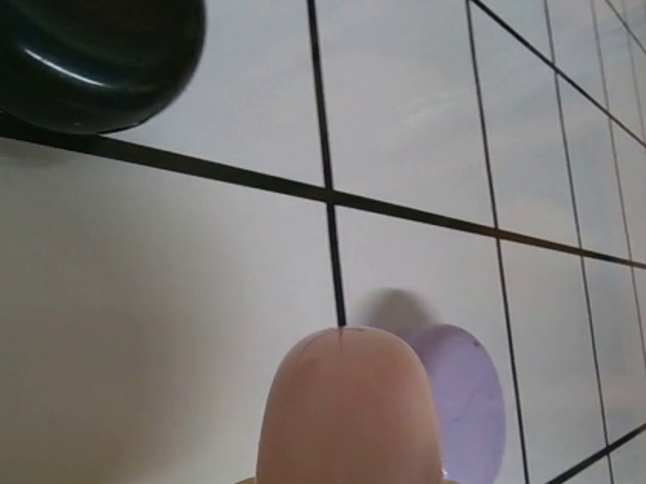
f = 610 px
Input: what is distance of pixel (620, 449) to the camera
[centimeters]
Output: 30.6
Input: Give an estimate of the distance between pixel (406, 84) and pixel (393, 23). [centimeters]
Output: 2.0
Input: how far away is pixel (424, 469) from the camera in this shot
[centimeters]
Output: 6.0
Input: What is the distance between the camera and pixel (523, 415)? [centimeters]
Output: 22.4
